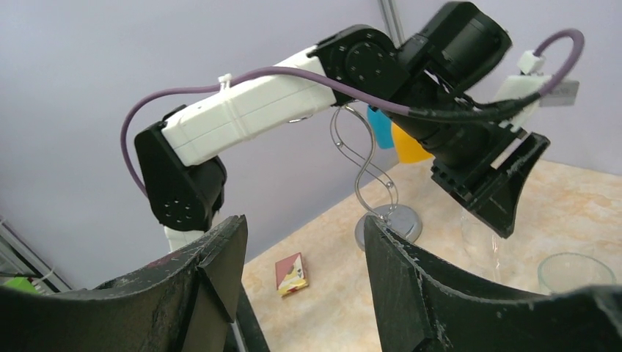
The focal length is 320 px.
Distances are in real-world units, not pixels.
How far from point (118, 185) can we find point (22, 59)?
0.28 metres

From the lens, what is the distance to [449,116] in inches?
10.83

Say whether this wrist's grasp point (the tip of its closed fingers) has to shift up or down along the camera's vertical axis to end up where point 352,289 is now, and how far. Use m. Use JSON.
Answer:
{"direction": "down", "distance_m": 0.193}

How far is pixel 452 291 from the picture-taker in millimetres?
65

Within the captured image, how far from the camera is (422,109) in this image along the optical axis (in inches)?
10.97

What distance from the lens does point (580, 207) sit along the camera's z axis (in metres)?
0.56

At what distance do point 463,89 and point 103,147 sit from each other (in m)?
0.69

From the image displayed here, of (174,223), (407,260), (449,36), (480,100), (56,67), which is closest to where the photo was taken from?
(407,260)

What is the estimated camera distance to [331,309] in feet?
1.94

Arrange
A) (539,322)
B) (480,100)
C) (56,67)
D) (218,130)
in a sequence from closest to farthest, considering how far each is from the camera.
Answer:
1. (539,322)
2. (218,130)
3. (56,67)
4. (480,100)

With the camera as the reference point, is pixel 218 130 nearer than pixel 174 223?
Yes

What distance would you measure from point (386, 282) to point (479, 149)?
0.837ft

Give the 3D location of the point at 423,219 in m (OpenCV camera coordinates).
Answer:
(0.245, 0.091, 0.692)

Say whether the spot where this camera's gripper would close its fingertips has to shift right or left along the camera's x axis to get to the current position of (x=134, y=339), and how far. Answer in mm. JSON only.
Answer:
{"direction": "left", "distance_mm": 27}

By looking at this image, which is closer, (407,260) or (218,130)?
(407,260)

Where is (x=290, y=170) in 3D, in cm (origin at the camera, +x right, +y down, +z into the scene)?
(-5.5, -2.1, 86.5)

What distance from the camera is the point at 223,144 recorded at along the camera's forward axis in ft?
1.06

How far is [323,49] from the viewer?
28.1 centimetres

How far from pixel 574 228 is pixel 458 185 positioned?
0.37m

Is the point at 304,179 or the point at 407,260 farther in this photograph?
the point at 304,179

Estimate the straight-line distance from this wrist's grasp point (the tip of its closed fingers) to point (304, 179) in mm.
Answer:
740

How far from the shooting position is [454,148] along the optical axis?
311mm

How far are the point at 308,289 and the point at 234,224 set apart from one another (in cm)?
56.6

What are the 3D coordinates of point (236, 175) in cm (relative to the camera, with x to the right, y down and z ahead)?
(-18.9, -0.6, 80.5)

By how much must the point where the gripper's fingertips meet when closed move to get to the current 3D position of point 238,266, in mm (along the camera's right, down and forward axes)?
(-26, 15, -21)

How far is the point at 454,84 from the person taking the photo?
0.960 feet

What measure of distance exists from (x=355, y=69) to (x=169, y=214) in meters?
0.25
